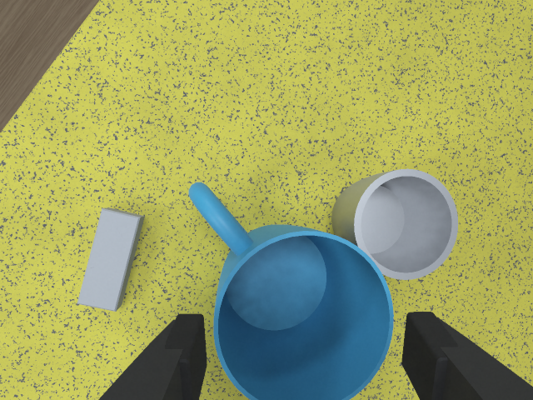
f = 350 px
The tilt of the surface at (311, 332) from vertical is 4 degrees.
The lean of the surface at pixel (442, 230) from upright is 1 degree.
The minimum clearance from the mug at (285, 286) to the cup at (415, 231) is 0.2 in.
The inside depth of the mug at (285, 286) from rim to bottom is 3.0 in.
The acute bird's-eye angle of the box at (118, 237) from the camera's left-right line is 76 degrees.
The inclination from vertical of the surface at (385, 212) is 90 degrees.
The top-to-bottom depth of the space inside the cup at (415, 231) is 1.7 in.
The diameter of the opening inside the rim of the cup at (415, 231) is 2.0 in.
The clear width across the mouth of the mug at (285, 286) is 2.8 in.
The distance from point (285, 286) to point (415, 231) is 3.4 in.
